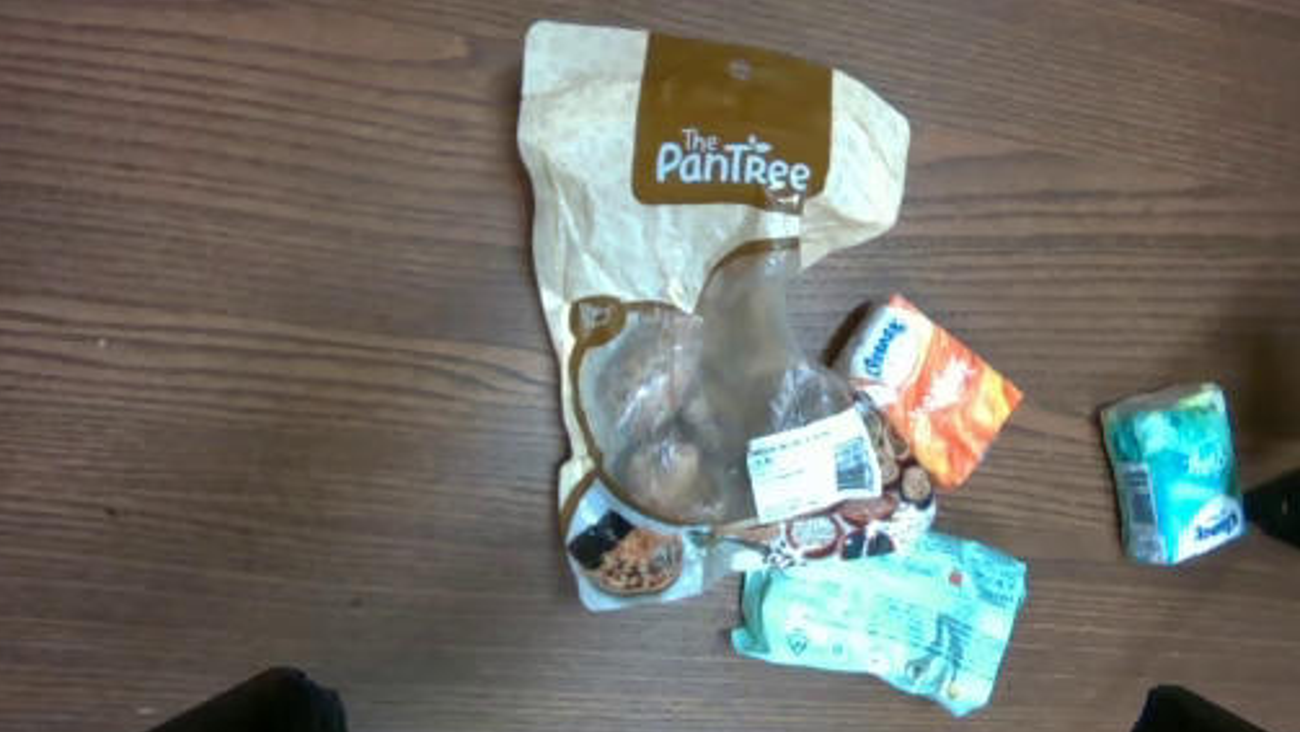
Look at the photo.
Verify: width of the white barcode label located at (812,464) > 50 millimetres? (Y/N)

N.

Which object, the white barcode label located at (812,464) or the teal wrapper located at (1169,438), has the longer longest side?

The teal wrapper.

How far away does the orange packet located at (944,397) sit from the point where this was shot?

351 millimetres.

